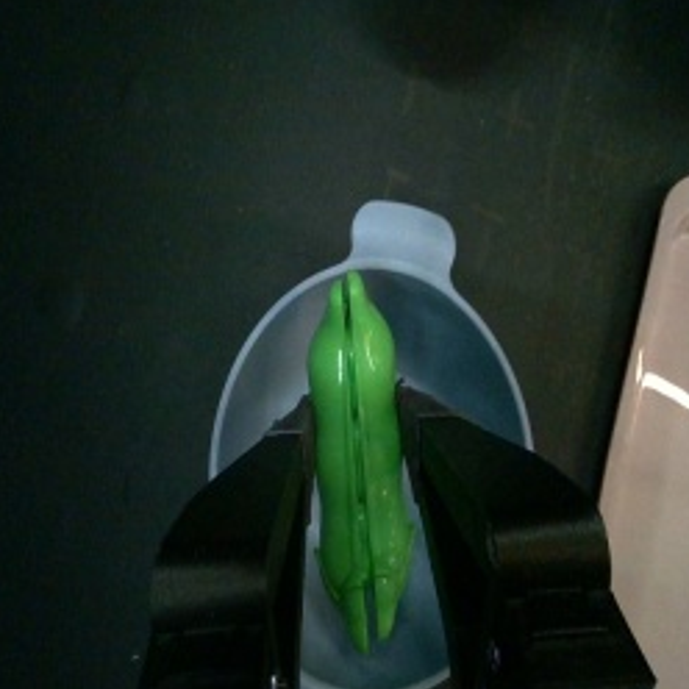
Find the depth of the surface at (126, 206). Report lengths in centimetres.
23.0 centimetres
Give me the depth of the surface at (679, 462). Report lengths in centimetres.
19.8 centimetres
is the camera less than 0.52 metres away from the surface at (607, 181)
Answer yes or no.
yes
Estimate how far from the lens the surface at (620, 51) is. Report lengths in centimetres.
22.0 centimetres
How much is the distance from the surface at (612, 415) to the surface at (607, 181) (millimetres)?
88 millimetres
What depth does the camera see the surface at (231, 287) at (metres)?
0.224 metres
